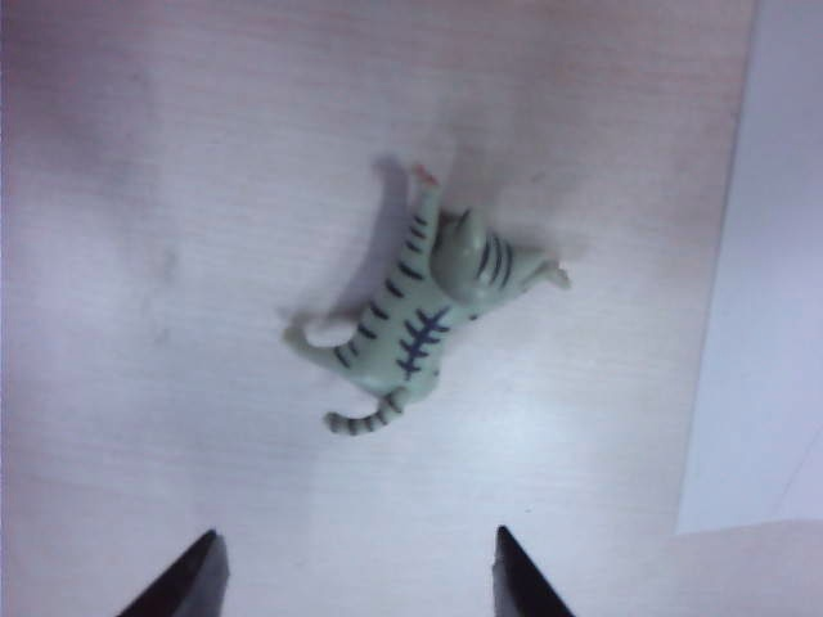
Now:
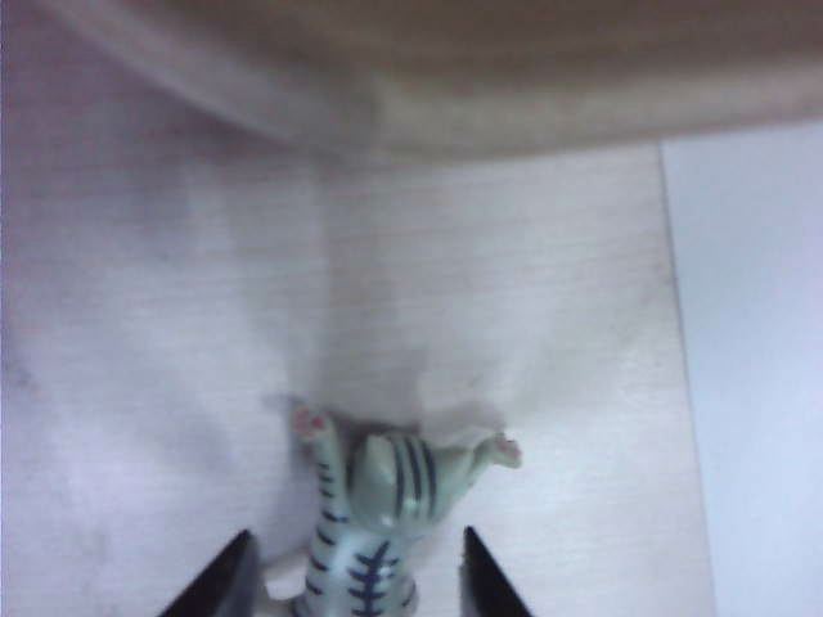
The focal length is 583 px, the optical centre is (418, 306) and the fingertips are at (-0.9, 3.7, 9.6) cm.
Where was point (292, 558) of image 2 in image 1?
[339, 319]
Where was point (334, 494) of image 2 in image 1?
[421, 250]
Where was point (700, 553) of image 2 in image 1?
[687, 390]
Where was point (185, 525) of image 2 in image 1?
[253, 262]
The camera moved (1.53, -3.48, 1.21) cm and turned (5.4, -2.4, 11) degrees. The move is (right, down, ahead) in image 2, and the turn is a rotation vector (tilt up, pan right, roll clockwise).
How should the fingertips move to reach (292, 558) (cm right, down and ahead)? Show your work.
Same point in image 1: (339, 319)
Lens distortion: small
Without the rotation = (339, 319) rotated by (-5.4, 2.4, -11) degrees = (372, 386)
Parallax in y = 386 − 558 = -172 px
Pixels from centre = 386 − 306 = 80 px
Depth = (focal length × move down − pixels from centre × move ahead) ÷ parallax = (583 × (-3.48) − 80 × 1.21) ÷ (-172) = (-2028.84 − 96.8) ÷ (-172) = -2125.64 ÷ (-172) = 12.4 cm
Right of the camera = (x − centre x) × depth ÷ focal length = (292 − 418) × 12.4 ÷ 583 = -2.7 cm
Down from the camera = (y − centre y) × depth ÷ focal length = (558 − 306) × 12.4 ÷ 583 = 5.4 cm
From the fingertips = (right, down, depth) − fingertips = (-2.7, 5.4, 12.4) − (-0.9, 3.7, 9.6) = (-1.8, 1.7, 2.8) cm
Would closing now pinch that exact spot? no
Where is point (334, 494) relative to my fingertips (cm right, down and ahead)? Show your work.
Same point in image 1: (421, 250)
Lens distortion: small
Without the rotation = (421, 250) rotated by (-5.4, 2.4, -11) degrees = (440, 303)
Parallax in y = 303 − 494 = -191 px
Pixels from centre = 303 − 306 = -3 px
Depth = (focal length × move down − pixels from centre × move ahead) ÷ parallax = (583 × (-3.48) − (-3) × 1.21) ÷ (-191) = (-2028.84 − (-3.63)) ÷ (-191) = -2025.21 ÷ (-191) = 10.6 cm
Right of the camera = (x − centre x) × depth ÷ focal length = (334 − 418) × 10.6 ÷ 583 = -1.5 cm
Down from the camera = (y − centre y) × depth ÷ focal length = (494 − 306) × 10.6 ÷ 583 = 3.4 cm
From the fingertips = (right, down, depth) − fingertips = (-1.5, 3.4, 10.6) − (-0.9, 3.7, 9.6) = (-0.6, -0.3, 1.0) cm
Would closing now pinch that exact spot? maybe
